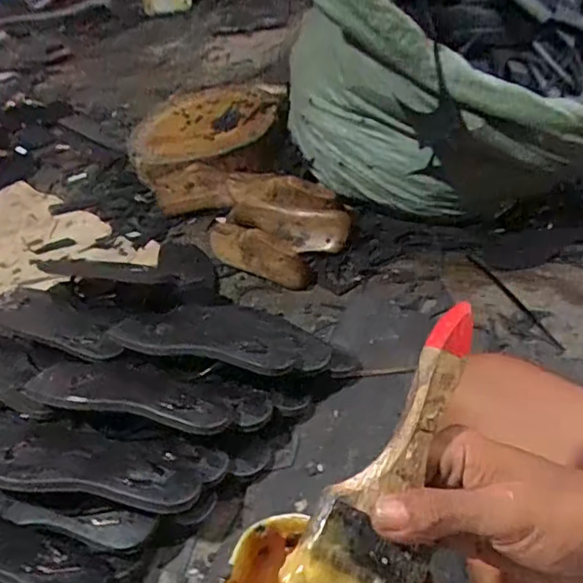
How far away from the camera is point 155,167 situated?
3.607 feet

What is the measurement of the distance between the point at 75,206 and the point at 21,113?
0.35 metres

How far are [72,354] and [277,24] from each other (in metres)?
1.35

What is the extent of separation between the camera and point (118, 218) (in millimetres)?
1142

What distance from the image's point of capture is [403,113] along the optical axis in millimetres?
834

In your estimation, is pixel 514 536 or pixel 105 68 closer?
pixel 514 536

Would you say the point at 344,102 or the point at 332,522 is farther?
the point at 344,102

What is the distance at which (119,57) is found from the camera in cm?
146.4

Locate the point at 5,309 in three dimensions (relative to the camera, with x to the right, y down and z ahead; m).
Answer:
(-0.422, 0.026, 0.837)

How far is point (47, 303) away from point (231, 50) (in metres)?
1.24

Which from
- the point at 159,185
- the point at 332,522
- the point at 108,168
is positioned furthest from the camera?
the point at 108,168

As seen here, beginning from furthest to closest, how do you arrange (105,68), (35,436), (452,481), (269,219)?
1. (105,68)
2. (269,219)
3. (35,436)
4. (452,481)

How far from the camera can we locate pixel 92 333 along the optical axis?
2.543 ft

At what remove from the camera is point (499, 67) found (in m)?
0.91

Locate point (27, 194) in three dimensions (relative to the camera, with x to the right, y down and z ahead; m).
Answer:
(-0.565, -0.206, 1.215)

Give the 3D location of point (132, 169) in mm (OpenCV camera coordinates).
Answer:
(-329, -253, 1179)

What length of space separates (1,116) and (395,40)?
1029mm

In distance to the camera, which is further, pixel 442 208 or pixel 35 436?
pixel 442 208

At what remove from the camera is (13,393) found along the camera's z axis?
699 millimetres

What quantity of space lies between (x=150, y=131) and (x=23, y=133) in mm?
339

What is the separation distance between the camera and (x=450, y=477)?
0.30 meters

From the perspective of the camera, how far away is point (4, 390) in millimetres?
716

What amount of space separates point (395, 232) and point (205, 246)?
35.2 centimetres
